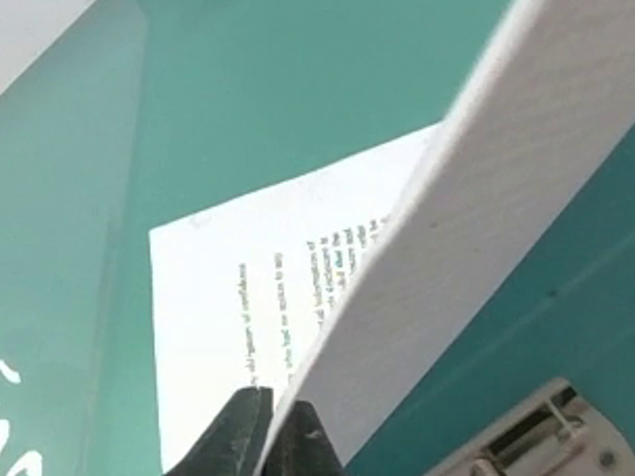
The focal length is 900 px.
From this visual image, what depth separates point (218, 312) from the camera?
29.7cm

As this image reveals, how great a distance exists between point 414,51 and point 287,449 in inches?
8.19

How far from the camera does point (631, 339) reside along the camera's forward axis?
0.757ft

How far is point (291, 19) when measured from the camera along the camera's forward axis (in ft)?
1.08

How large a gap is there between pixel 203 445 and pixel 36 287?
0.25 meters

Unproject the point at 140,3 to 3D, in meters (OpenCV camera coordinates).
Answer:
(-0.073, -0.096, 0.375)

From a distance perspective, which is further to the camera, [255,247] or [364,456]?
[255,247]

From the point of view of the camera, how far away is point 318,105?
0.31 m

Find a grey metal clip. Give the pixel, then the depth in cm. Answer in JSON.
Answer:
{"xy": [521, 464], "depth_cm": 23.2}

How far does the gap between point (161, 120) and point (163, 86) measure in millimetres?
15

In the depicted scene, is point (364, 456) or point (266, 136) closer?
point (364, 456)

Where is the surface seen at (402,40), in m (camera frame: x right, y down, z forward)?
(0.028, -0.065, 0.303)

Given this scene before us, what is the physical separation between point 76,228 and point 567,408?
0.20 meters

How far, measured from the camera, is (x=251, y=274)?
29.6cm

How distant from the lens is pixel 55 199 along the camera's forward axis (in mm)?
357

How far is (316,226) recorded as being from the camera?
291 mm

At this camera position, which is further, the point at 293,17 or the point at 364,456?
the point at 293,17

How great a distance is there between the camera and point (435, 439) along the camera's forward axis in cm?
24.6
